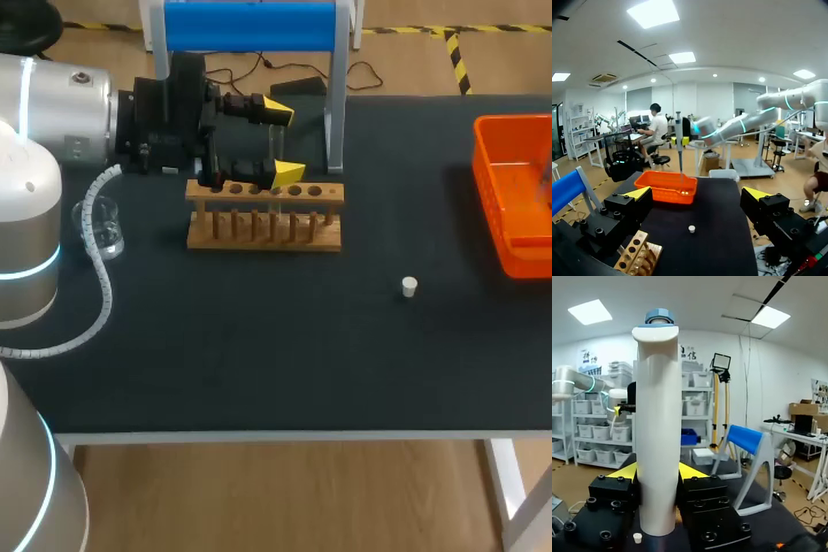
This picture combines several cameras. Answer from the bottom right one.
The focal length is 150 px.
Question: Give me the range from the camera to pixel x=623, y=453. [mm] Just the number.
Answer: 2127

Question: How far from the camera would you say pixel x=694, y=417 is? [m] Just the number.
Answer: 2.196

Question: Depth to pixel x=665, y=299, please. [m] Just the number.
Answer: 1.653

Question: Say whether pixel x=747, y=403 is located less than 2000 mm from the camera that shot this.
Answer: no

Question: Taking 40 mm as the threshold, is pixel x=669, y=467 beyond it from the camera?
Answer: yes

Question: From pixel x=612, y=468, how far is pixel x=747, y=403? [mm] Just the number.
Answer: 2817

